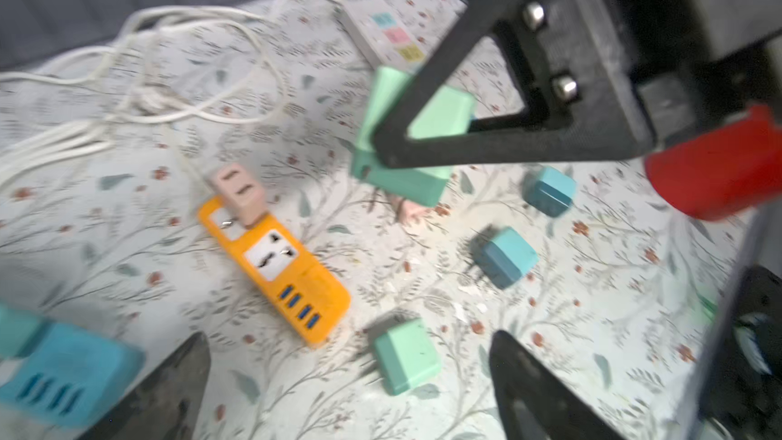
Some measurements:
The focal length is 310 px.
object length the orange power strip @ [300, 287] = 16 centimetres
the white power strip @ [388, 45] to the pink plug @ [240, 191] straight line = 31 centimetres
